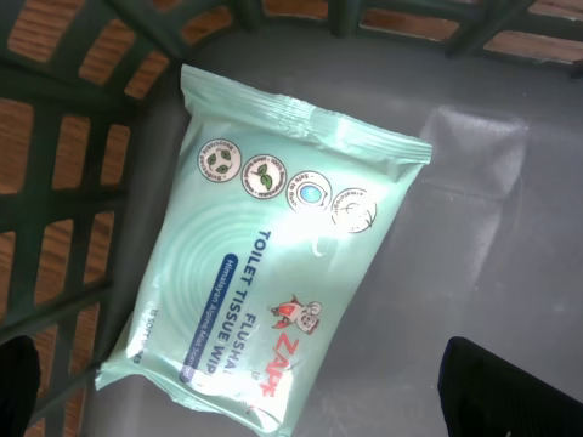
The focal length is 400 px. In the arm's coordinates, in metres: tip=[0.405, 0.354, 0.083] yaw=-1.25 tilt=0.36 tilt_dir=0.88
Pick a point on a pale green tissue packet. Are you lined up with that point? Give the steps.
Pale green tissue packet: pixel (294, 177)
Where the gripper would land: (253, 303)
Offset right in the image ≈ 0.013 m
Offset up in the image ≈ 0.042 m
Image right, in the arm's axes = (cos(yaw), sin(yaw)) = (cos(-1.25), sin(-1.25)) = (0.315, -0.949)
Image up, in the arm's axes = (-sin(yaw), cos(yaw)) = (0.949, 0.315)
Move = offset right × image right + offset up × image up = 0.013 × (0.315, -0.949) + 0.042 × (0.949, 0.315) = (0.044, 0.001) m
Target = tip + move = (0.405, 0.354) + (0.044, 0.001) = (0.449, 0.355) m
Distance to move = √(0.044² + 0.001²) = 0.044 m
Lined up (within 0.02 m)? 0.044 ≥ 0.02, so no
